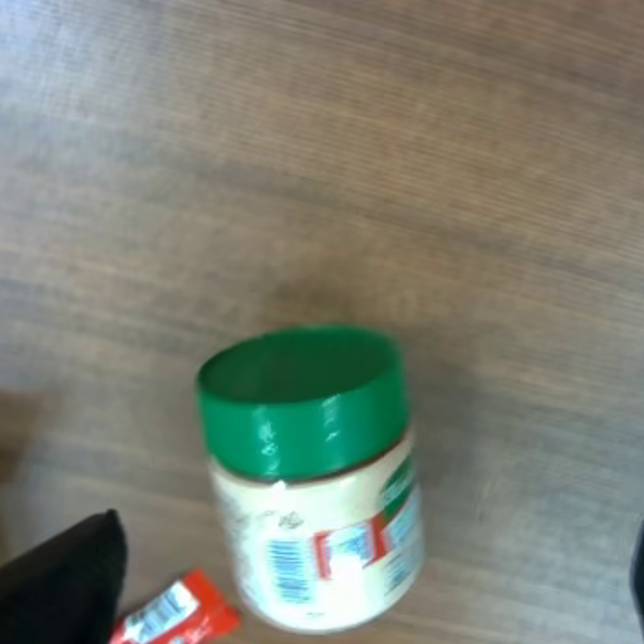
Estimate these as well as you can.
<question>can u tell if the green lid at pixel (268, 440) is left or right of gripper
Reply in plain English.</question>
<answer>Left, no doubt.</answer>
<question>Give the along-axis distance from the fingertip plane to the green lid at pixel (268, 440). Answer in mm. Reply in plain English.</question>
<answer>Roughly 64 millimeters ahead of the tips.</answer>
